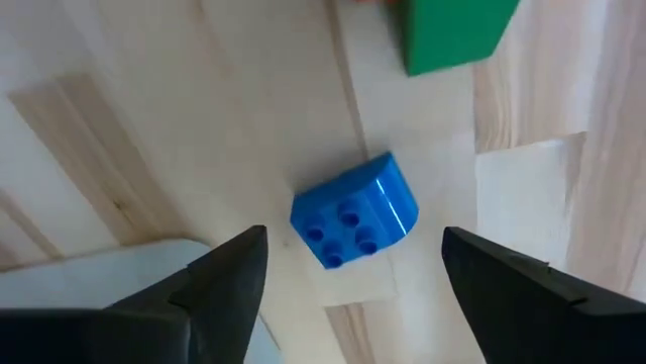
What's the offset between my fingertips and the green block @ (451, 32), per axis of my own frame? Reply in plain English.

To touch the green block @ (451, 32), the robot must shift its gripper 26 mm right, 64 mm up and 13 mm forward.

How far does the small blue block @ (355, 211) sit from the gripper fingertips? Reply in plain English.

The small blue block @ (355, 211) lies roughly 21 mm from the fingertips.

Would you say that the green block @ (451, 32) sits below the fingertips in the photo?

No.

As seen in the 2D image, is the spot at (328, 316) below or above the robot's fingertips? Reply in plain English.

The spot at (328, 316) appears below the robot's fingertips in the 2D image.

